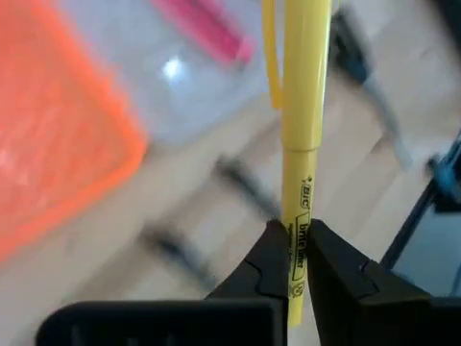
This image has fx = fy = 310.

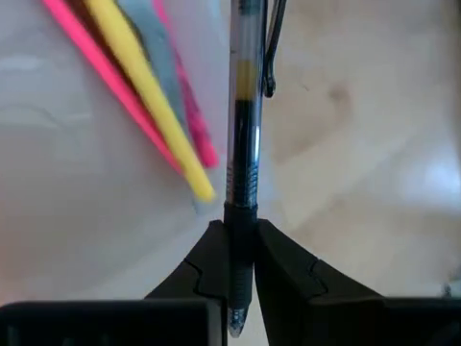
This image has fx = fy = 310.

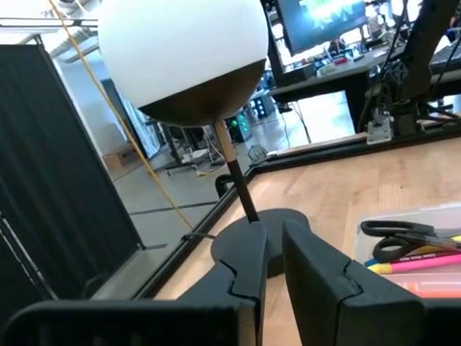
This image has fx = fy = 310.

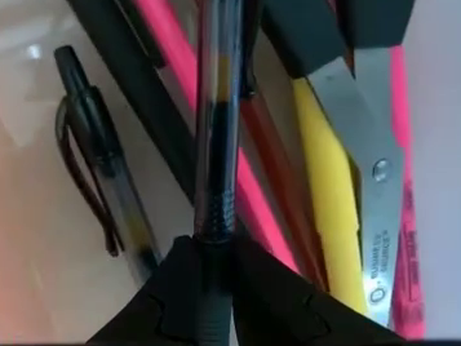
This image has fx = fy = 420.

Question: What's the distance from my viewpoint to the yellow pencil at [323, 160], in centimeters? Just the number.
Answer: 11.2

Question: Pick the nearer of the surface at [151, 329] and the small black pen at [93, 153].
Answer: surface at [151, 329]

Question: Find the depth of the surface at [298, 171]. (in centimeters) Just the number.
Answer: 11.9

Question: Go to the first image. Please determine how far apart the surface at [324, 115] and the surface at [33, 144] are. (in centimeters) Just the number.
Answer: 24.3

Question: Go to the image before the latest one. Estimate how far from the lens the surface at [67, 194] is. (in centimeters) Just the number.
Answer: 218.1

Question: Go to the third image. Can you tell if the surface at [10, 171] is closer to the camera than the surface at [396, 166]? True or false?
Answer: False.

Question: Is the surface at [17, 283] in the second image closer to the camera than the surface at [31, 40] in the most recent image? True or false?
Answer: False.

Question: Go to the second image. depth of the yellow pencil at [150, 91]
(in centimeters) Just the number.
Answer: 14.2

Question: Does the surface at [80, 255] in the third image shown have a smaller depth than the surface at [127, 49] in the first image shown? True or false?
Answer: False.

